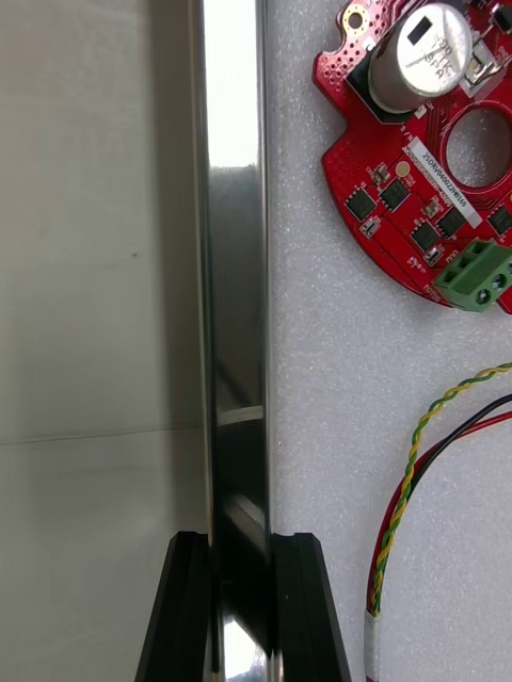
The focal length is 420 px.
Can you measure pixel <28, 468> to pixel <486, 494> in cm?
about 14.4 centimeters
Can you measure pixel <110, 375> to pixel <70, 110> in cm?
about 6.2 centimeters
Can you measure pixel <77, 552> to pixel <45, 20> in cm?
about 12.7 centimeters
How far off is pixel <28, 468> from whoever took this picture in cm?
about 10.2 centimeters
